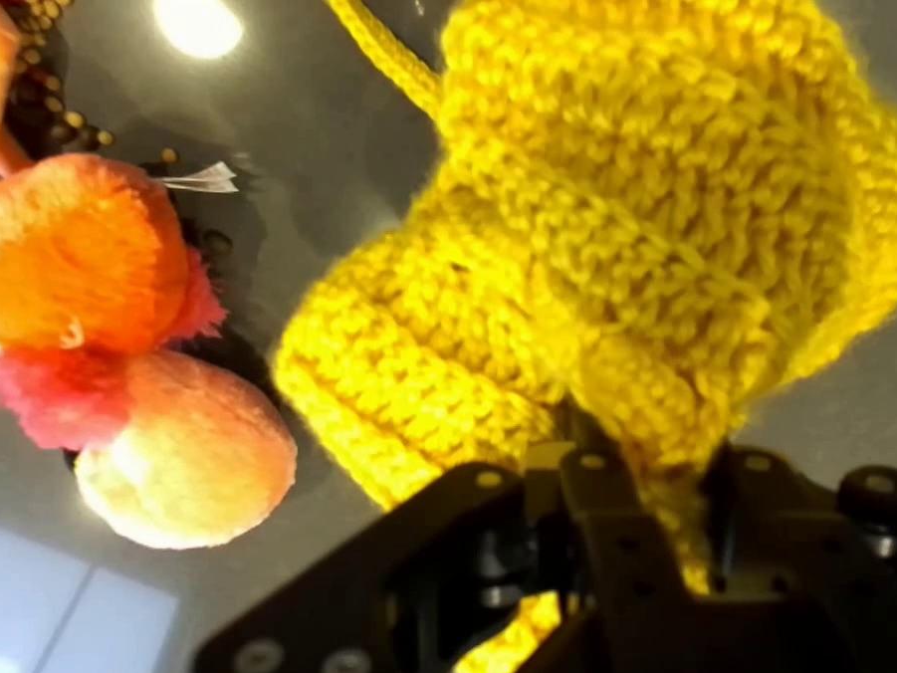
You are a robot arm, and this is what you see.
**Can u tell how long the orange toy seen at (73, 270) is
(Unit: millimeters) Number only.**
152

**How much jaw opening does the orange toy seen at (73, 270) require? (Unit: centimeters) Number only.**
8.4

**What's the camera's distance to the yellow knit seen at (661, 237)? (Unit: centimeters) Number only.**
13.5

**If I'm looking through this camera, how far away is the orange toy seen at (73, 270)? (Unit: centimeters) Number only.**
23.8

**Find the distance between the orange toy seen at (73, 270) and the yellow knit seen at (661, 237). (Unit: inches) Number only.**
7.8

